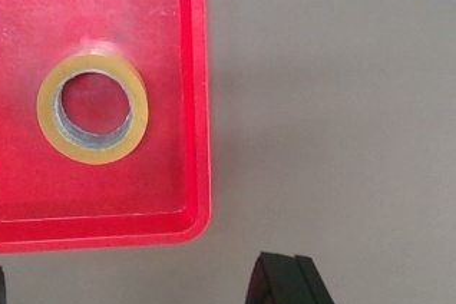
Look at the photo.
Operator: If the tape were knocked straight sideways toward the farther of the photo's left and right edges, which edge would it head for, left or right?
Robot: right
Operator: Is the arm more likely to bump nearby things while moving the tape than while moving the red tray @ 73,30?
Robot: no
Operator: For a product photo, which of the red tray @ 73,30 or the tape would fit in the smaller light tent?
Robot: the tape
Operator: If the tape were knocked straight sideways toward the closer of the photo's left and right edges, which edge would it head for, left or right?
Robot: left
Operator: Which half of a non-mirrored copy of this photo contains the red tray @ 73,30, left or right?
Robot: left
